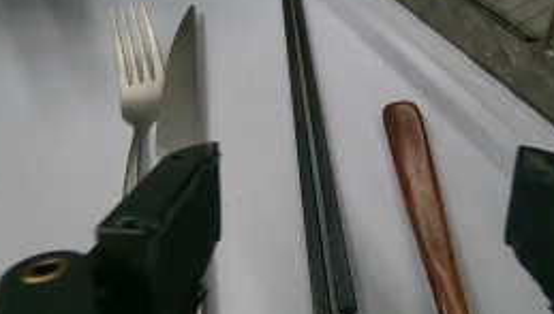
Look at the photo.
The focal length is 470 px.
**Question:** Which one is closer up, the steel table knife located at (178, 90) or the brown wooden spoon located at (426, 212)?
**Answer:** The brown wooden spoon.

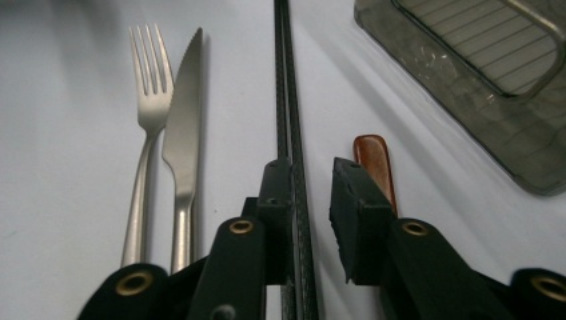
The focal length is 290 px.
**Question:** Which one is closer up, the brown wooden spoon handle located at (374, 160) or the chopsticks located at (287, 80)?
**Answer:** The brown wooden spoon handle.

